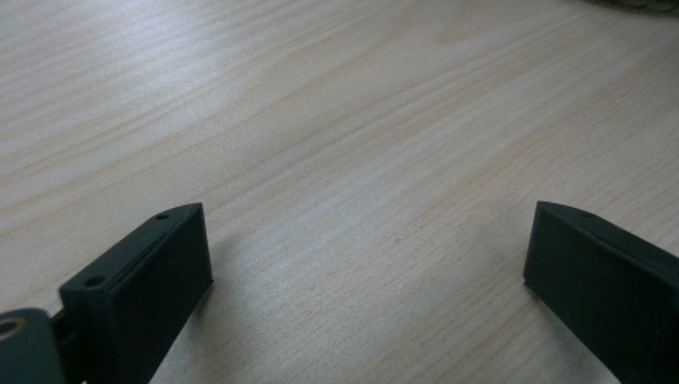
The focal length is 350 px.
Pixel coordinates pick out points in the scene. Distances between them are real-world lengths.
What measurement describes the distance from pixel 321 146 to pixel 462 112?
54 mm

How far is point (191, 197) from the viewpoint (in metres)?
0.112

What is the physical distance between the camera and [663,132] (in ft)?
0.414

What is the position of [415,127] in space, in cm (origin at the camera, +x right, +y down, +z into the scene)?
(2.8, -2.4, 12.6)

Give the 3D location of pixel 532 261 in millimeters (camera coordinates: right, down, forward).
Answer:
(50, 18, 89)

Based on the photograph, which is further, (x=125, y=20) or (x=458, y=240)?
(x=125, y=20)

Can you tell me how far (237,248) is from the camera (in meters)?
0.105

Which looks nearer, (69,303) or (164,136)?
(69,303)

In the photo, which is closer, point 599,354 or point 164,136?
point 599,354

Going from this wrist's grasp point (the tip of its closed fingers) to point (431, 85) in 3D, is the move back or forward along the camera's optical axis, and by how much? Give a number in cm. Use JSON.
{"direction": "forward", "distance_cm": 2.2}

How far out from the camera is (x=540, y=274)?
3.22 inches

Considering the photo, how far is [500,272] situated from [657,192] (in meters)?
0.064

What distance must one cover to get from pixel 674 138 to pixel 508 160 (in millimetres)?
64

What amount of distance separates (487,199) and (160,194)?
107 mm

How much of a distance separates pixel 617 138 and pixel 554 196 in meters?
0.038

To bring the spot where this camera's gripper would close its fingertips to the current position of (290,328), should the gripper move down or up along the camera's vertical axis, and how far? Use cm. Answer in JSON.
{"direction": "down", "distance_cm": 3.0}

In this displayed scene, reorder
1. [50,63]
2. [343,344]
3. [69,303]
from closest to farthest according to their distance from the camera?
1. [69,303]
2. [343,344]
3. [50,63]

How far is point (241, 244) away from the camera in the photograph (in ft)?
0.347

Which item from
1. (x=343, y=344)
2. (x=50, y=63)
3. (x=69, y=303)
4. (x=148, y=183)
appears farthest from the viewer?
(x=50, y=63)

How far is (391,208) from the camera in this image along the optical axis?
0.111 metres

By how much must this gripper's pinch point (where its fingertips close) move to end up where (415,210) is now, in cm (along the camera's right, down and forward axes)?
(1.5, -0.2, -0.2)

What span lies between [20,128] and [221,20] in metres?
0.087

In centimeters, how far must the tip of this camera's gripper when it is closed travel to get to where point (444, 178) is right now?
2.8

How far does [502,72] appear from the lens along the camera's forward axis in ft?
0.455

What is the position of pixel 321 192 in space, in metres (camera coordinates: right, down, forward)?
(-0.006, 0.000, 0.114)

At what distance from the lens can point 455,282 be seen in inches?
3.97

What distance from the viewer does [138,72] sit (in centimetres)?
13.7
